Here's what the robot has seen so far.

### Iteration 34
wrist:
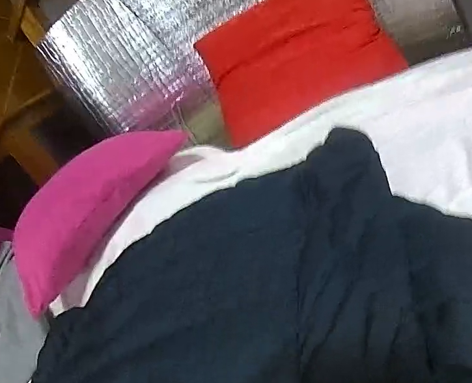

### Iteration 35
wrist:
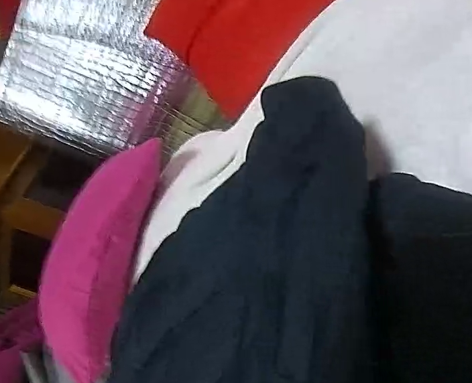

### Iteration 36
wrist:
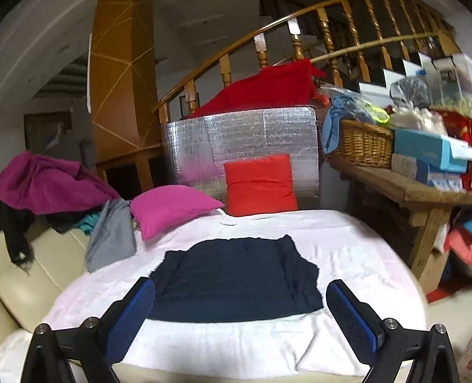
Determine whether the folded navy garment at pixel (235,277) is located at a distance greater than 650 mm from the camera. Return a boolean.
false
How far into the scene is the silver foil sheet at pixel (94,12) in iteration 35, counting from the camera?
848 mm
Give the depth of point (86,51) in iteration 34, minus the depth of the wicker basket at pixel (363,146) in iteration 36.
258 mm
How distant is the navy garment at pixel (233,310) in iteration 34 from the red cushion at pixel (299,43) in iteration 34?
704 mm
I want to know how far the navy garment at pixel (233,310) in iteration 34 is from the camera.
235 mm
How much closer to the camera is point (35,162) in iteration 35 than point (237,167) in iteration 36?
231 mm
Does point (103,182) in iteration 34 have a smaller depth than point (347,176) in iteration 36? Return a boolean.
true
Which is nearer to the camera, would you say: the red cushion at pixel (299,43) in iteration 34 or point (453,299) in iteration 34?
point (453,299) in iteration 34
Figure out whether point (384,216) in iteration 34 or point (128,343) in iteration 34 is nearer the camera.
point (384,216) in iteration 34
